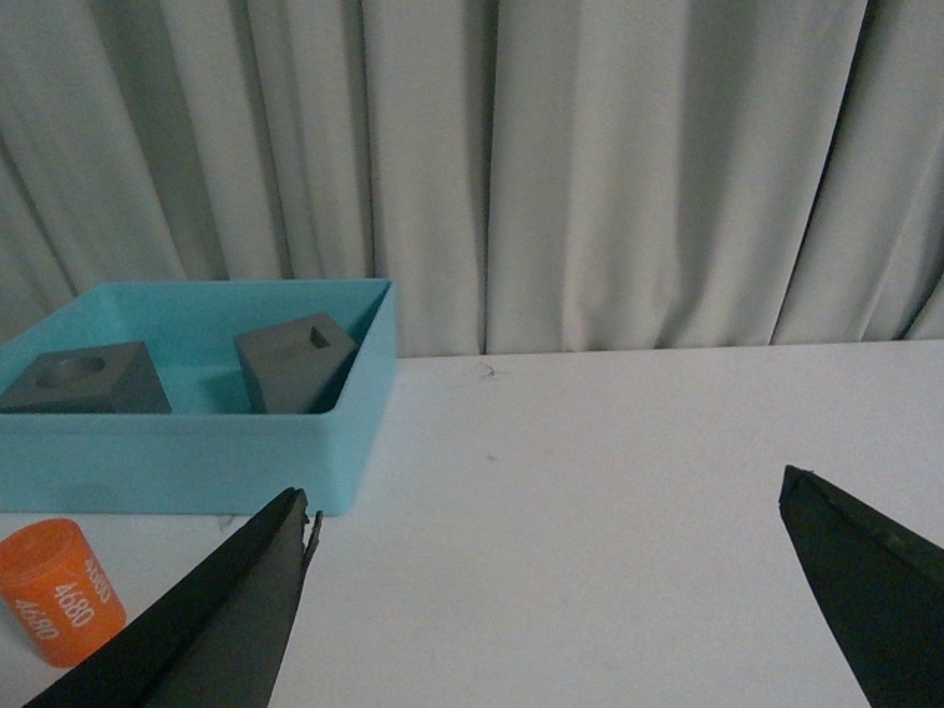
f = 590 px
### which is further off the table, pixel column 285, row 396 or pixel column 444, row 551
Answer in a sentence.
It's pixel column 285, row 396.

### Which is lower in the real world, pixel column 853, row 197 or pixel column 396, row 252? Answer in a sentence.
Pixel column 396, row 252 is lower.

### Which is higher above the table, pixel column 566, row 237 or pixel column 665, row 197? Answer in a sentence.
It's pixel column 665, row 197.

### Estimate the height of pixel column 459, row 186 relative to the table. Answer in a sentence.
It's 19.2 cm up.

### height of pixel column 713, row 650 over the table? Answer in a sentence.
It's 0.0 cm up.

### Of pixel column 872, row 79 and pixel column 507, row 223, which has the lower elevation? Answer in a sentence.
Pixel column 507, row 223 is lower.

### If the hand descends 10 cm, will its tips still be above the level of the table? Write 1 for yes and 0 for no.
1.

